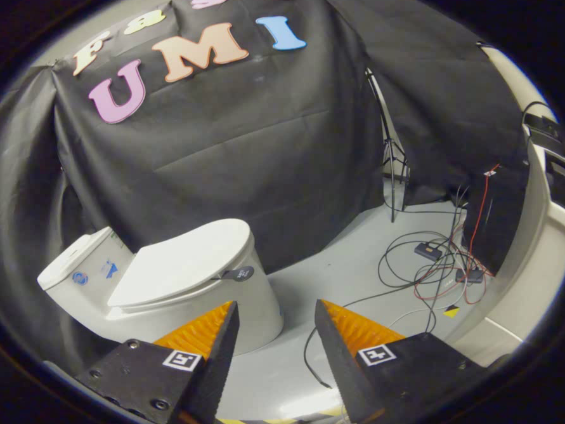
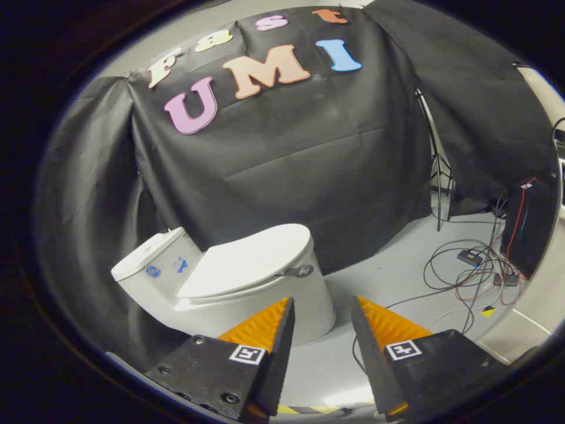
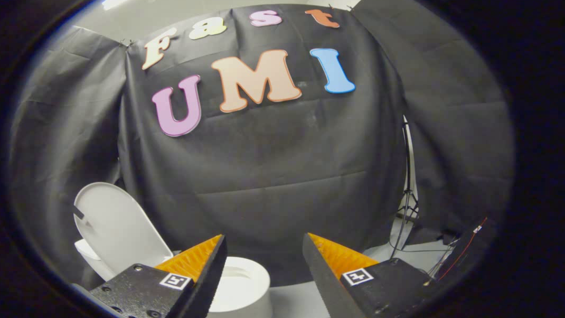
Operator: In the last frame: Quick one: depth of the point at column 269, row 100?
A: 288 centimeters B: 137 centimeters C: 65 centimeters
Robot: C
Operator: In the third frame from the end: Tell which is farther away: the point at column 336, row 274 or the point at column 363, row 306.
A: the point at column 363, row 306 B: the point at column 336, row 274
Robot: B
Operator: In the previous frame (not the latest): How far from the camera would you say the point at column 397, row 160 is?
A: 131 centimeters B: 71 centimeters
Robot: B
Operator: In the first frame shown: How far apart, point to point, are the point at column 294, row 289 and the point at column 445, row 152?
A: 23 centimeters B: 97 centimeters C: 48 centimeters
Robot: B
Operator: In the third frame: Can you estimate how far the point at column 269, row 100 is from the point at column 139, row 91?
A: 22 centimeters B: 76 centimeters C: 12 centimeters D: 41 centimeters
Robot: B
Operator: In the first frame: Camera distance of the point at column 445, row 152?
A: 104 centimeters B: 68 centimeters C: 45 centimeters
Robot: B
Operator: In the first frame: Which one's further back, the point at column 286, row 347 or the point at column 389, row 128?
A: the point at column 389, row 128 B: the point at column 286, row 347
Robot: A
